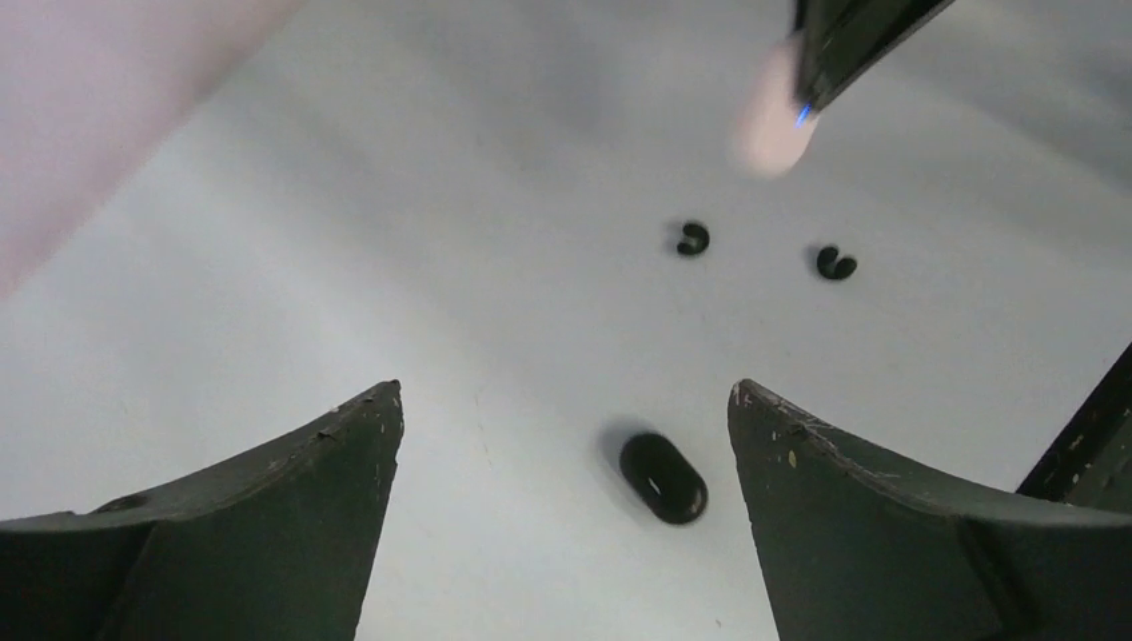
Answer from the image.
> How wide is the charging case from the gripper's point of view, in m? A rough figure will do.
0.04 metres
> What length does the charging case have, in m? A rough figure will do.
0.07 metres
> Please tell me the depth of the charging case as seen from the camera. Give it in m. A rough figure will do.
0.37 metres
